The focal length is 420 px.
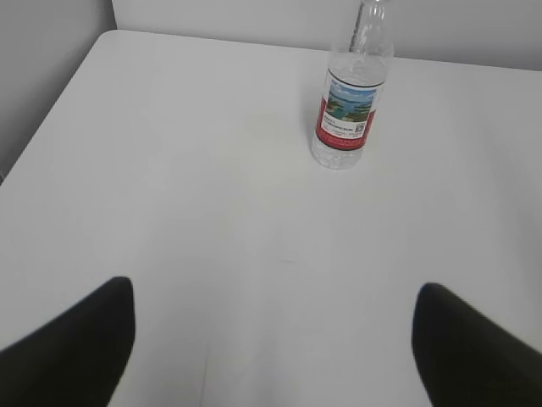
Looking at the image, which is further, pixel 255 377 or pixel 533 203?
pixel 533 203

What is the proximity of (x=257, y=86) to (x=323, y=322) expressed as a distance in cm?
37.8

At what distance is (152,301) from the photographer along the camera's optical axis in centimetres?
37.6

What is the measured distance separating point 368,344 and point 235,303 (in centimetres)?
12.2

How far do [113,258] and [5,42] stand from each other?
0.315 meters

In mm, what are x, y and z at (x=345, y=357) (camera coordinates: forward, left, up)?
(354, -63, -141)

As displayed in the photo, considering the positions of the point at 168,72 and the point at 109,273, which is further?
the point at 168,72

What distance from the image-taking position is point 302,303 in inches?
15.14

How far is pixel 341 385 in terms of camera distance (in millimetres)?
338

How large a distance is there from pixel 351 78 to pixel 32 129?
0.446 metres

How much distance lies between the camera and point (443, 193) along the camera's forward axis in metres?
0.494

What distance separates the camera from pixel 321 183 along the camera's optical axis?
19.40 inches

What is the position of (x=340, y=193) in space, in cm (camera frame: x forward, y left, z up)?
(48.3, -8.0, -0.5)

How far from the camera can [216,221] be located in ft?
1.452

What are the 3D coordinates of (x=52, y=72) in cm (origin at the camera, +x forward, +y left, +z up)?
(60.5, 31.5, 16.9)

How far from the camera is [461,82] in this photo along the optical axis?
26.32 inches

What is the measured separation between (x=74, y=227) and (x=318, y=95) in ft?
1.232

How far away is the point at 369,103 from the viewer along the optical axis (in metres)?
0.434

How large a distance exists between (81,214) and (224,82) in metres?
0.293

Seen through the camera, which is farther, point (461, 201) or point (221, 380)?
point (461, 201)

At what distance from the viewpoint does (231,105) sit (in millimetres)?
585
